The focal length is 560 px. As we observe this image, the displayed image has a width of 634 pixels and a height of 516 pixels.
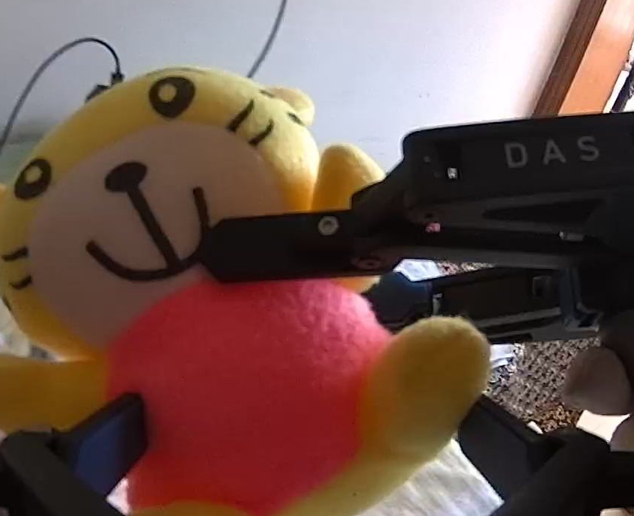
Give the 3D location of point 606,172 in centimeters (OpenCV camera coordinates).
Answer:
(6.6, -2.0, 11.4)

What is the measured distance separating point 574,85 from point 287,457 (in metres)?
1.362

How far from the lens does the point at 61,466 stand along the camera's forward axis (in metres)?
0.080

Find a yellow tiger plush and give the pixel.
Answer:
(251, 364)

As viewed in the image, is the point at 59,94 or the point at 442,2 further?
the point at 442,2

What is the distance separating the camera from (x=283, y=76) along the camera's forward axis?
0.795 meters

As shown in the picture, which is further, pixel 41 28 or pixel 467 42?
pixel 467 42

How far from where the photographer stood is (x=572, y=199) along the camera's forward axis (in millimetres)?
119

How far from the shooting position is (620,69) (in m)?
1.340

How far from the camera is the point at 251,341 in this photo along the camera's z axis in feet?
0.451

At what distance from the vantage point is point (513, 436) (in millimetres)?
108

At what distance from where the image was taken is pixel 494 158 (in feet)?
0.398

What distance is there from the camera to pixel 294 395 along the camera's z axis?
13.3 centimetres

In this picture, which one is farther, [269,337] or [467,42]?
[467,42]

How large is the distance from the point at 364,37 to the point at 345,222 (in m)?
0.783

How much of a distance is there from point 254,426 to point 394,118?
0.941m

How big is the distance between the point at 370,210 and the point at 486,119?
116.1 centimetres

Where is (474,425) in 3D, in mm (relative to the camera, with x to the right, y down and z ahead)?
(37, 39, 124)
